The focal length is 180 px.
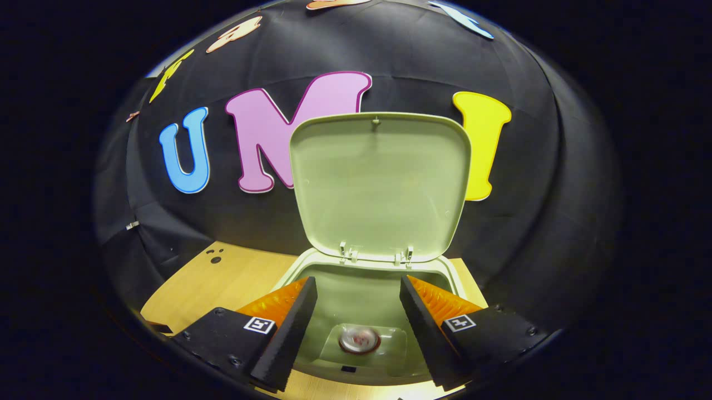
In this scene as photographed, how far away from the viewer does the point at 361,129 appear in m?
0.16

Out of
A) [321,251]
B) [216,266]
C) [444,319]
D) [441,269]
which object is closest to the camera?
[444,319]

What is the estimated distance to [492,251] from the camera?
17.47 inches

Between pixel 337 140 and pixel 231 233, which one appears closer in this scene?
pixel 337 140

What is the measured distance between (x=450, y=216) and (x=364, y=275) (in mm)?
135

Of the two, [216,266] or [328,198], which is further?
[216,266]

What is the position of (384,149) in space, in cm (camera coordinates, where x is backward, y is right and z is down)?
(-16.2, 2.8, -6.1)

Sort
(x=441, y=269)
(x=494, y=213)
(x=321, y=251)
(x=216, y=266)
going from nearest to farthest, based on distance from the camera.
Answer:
1. (x=441, y=269)
2. (x=321, y=251)
3. (x=494, y=213)
4. (x=216, y=266)

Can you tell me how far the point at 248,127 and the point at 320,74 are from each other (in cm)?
21.0

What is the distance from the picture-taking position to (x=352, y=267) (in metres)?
0.21

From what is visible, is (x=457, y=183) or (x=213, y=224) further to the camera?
(x=213, y=224)

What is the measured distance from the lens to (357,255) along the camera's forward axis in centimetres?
21.1

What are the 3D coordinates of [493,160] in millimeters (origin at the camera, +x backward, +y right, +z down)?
(-304, 317, -117)

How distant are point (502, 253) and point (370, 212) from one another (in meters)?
0.59

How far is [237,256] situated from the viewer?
596mm

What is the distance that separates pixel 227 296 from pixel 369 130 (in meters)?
0.63

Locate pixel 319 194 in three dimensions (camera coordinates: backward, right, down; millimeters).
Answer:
(-192, -41, -14)

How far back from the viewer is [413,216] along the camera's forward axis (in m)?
0.18

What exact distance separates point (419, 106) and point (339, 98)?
156 mm

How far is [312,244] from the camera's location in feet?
0.71

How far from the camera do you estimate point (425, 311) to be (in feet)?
0.28

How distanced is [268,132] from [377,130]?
290 mm

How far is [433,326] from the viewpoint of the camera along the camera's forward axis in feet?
0.22
